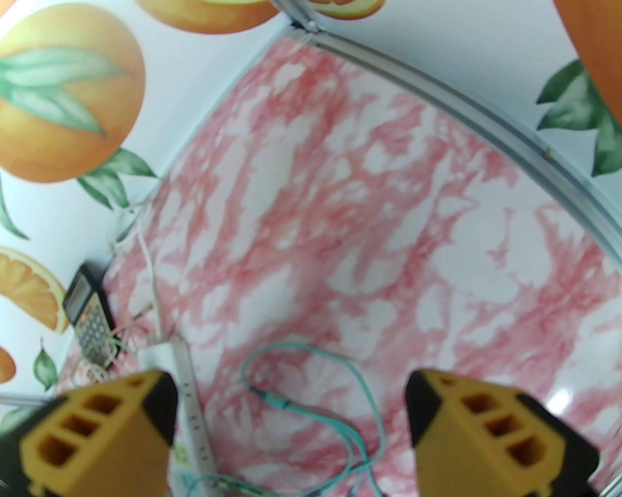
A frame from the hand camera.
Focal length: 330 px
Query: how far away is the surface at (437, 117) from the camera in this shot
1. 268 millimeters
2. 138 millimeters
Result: 1.
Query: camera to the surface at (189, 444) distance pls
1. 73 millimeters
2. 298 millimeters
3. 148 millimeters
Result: 2.
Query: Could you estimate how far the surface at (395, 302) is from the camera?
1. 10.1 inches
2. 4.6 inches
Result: 1.
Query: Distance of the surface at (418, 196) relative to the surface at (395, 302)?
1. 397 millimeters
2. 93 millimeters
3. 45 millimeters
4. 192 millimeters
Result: 2.
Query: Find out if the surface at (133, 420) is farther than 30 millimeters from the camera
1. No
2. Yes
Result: 2.
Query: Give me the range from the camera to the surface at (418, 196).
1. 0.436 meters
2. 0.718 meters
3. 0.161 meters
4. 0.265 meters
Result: 4.
